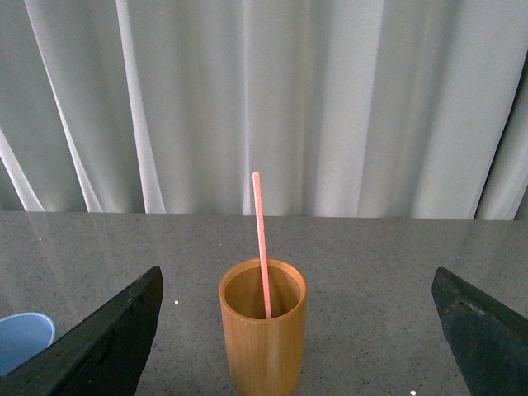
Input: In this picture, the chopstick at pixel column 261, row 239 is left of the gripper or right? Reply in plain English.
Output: Left, judging by the image.
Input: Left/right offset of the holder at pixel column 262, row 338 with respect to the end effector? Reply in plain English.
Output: That's 1.0 centimeters to the left.
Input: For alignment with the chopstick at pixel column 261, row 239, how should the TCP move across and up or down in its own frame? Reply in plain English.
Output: You'd move 1.1 centimeters to the left and 12.8 centimeters down.
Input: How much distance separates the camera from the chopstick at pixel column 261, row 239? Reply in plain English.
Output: The depth is 33.1 centimeters.
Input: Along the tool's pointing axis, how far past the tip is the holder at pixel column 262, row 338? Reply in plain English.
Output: Looks like 11.0 centimeters.
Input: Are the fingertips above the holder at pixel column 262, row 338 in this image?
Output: Yes.
